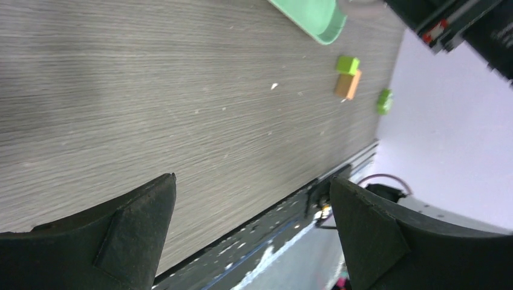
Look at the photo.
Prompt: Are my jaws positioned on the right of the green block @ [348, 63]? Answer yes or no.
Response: No

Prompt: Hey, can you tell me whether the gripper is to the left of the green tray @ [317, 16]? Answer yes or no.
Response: Yes

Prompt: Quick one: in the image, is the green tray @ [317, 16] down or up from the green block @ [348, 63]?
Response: Up

